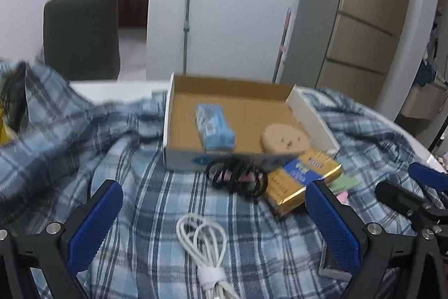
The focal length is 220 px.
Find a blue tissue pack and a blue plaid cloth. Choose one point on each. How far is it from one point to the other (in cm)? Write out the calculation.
Blue tissue pack: pixel (217, 136), depth ≈ 29.0 cm
Blue plaid cloth: pixel (72, 144), depth ≈ 21.2 cm
Offset across the image ≈ 16.7 cm
Depth offset = 29.0 − 21.2 = 7.8 cm
Straight-line distance = √(offset across the image² + depth offset²) = √(16.7² + 7.8²) = 18.4 cm
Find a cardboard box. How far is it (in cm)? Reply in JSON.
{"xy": [251, 106], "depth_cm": 40.7}
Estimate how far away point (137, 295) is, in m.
0.130
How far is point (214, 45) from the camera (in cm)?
137.9
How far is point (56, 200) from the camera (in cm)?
17.6
